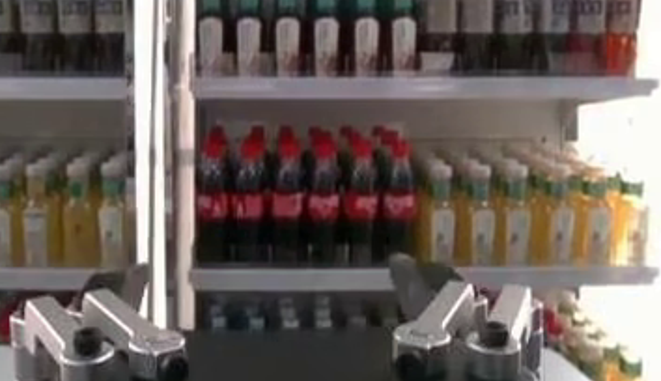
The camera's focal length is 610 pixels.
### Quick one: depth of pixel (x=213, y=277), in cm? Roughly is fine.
Depth: 113cm.

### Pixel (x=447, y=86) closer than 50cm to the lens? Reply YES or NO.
NO

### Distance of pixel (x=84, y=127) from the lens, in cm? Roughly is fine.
I'd say 141cm.

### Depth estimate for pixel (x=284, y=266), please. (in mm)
About 1156mm from the camera.

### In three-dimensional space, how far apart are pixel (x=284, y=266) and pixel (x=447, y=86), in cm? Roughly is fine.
Straight line: 45cm.

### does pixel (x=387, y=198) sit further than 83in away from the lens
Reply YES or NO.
NO

